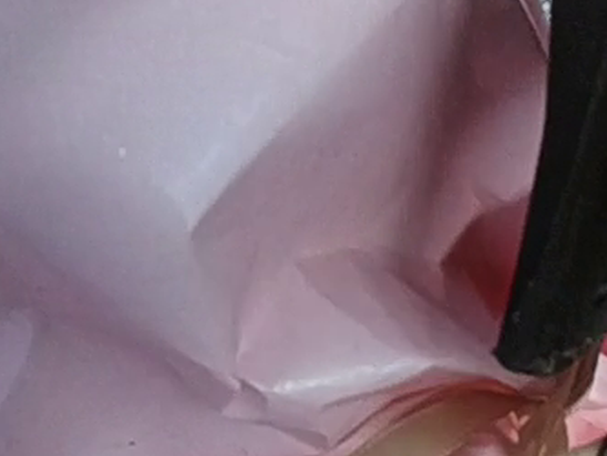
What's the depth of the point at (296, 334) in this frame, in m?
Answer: About 0.082 metres
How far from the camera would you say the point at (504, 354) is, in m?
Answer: About 0.078 metres
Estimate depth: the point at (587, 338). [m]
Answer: About 0.081 metres
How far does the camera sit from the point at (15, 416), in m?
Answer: About 0.092 metres
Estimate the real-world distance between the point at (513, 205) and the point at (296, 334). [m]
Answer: About 0.051 metres
